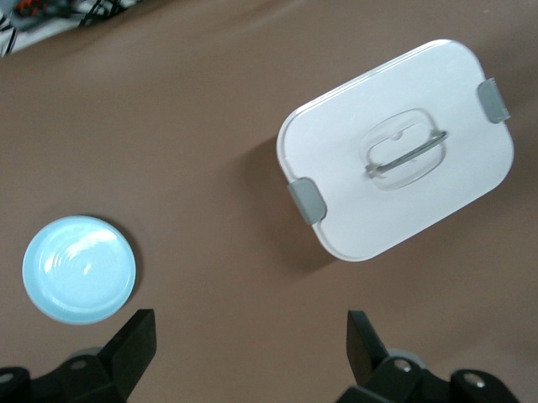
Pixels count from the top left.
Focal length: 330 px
Give the along-axis distance from the fingertip plane to the white lidded box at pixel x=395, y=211. Reply in plain English.
Answer:
31.3 centimetres in the pointing direction.
Calculate the gripper-frame translation, excluding approach, that aligns the gripper with the white lidded box. Reply in plain English.
Answer:
Approximately 19.0 centimetres to the right and 2.6 centimetres up.
